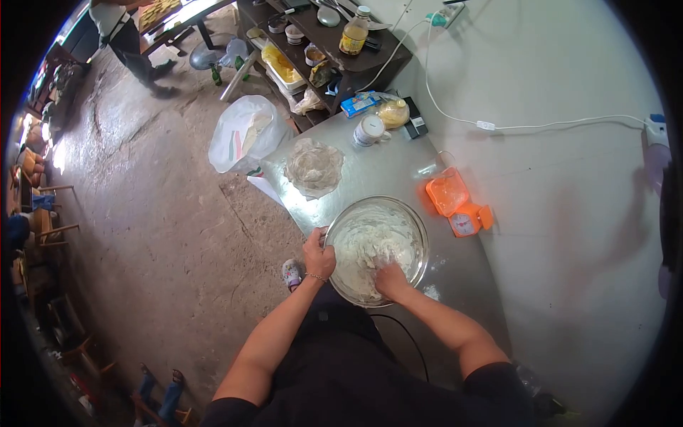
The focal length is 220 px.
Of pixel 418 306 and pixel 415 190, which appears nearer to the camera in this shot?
pixel 418 306

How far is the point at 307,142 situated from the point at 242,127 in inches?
16.32

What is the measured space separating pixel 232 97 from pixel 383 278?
162.5 cm

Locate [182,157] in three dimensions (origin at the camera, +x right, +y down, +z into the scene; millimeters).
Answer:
(-1192, -423, 1271)

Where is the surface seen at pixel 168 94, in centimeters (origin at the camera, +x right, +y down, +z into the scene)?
(-150.7, -103.8, 122.9)

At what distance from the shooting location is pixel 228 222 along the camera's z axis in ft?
4.398

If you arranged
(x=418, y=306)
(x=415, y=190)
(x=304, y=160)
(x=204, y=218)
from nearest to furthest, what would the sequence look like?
(x=418, y=306) < (x=304, y=160) < (x=415, y=190) < (x=204, y=218)

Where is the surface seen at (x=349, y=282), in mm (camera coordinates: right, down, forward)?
(24, 211, 659)

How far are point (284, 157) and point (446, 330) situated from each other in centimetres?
68.3

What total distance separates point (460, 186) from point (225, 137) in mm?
991

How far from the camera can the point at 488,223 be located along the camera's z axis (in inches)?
26.25

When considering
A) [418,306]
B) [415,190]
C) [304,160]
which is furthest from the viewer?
[415,190]

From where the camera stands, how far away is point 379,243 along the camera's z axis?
644mm

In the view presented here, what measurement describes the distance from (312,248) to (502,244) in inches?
30.49

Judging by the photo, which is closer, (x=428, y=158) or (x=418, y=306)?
(x=418, y=306)

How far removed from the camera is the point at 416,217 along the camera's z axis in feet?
2.018

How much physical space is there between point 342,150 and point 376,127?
0.470 ft

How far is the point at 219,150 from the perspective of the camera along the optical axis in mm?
785

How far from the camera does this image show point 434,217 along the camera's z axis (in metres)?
0.803

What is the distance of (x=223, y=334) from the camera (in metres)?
1.288

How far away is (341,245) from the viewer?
710 mm

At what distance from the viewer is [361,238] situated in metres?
0.718
